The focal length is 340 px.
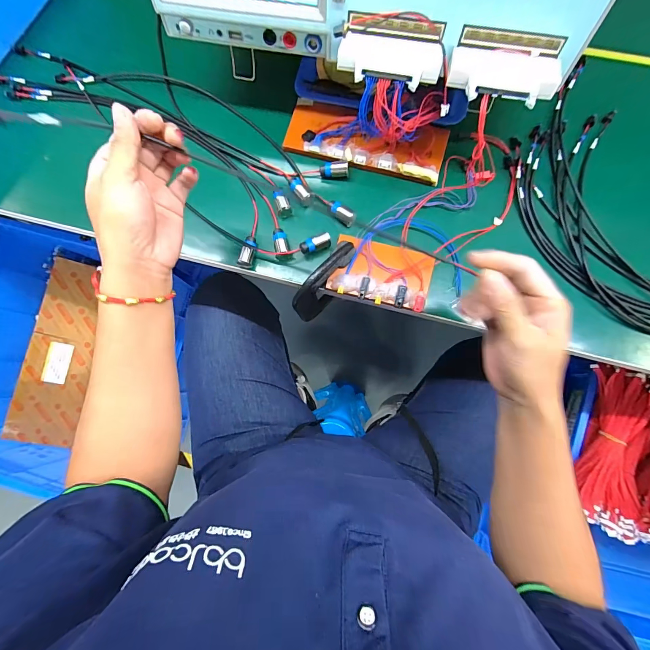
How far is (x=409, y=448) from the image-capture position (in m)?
0.54

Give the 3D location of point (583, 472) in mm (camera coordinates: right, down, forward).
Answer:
(404, 230, 528)

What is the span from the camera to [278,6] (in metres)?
0.33

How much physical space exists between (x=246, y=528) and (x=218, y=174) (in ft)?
1.32

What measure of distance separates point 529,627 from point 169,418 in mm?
331

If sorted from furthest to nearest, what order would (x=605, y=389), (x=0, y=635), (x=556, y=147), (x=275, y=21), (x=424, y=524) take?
(x=605, y=389) → (x=556, y=147) → (x=275, y=21) → (x=424, y=524) → (x=0, y=635)

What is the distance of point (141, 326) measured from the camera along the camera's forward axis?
295 mm

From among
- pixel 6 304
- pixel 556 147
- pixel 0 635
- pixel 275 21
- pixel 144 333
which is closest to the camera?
pixel 0 635

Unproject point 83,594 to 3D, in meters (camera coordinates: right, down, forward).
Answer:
(-0.133, 0.148, 0.186)

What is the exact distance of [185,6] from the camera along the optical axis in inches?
13.60

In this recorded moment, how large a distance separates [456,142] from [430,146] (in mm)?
36

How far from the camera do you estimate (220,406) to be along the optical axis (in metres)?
0.54

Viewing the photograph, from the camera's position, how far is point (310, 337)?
1088 mm

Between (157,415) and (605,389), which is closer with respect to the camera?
(157,415)

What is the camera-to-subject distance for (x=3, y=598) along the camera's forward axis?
17.8cm

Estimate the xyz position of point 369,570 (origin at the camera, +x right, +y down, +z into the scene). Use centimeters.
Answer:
(2.7, 15.3, 21.0)

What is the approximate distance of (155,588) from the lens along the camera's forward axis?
0.583ft

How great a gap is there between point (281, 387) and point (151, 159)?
39.1 centimetres

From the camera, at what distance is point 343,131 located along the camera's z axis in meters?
0.43

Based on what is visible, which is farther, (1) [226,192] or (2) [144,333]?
(1) [226,192]

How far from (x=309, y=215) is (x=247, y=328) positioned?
23.4 centimetres

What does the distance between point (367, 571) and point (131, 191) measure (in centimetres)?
31.7

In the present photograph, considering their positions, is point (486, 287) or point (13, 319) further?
point (13, 319)
